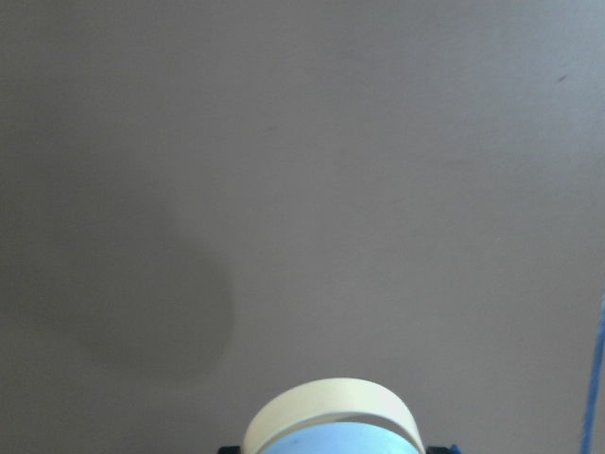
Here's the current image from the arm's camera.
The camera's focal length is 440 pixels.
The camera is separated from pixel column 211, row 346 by 21.1 cm.
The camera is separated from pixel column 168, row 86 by 18.6 cm.
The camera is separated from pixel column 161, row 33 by 18.2 cm.
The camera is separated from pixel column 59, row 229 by 17.9 cm.
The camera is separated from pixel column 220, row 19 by 19.0 cm.
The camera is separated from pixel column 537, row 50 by 25.8 cm.
